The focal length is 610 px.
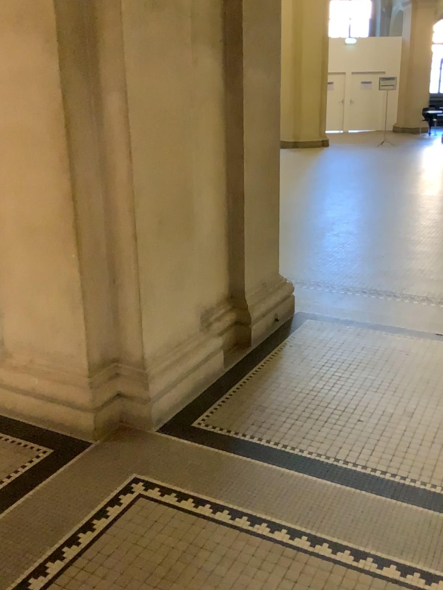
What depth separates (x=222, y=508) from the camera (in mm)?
2354

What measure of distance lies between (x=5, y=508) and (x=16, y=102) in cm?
165

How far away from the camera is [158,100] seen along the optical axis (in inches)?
109

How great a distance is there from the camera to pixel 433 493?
7.85 ft

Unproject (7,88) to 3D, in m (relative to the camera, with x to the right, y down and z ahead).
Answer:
(-0.91, -0.88, 2.61)

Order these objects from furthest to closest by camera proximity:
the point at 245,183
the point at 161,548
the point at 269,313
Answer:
the point at 269,313
the point at 245,183
the point at 161,548

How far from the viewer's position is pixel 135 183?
2733 millimetres

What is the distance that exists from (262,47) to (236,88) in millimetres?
277

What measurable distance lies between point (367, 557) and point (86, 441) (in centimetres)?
135

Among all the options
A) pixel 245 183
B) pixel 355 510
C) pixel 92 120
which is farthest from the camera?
pixel 245 183

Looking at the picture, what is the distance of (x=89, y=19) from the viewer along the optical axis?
8.06 feet

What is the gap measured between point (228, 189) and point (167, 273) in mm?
863

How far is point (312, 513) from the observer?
2308mm

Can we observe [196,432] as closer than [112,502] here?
No

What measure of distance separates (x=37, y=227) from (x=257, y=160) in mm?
1467

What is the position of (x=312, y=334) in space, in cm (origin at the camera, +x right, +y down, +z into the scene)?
(59, 25, 395)

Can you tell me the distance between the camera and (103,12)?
246 centimetres

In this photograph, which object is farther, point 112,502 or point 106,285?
point 106,285

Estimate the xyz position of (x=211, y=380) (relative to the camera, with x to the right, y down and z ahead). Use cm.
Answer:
(-6, 46, 335)

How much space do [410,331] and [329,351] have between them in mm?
640

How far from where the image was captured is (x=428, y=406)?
303 cm

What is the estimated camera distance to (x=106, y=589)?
2007 millimetres

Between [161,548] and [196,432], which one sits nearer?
[161,548]
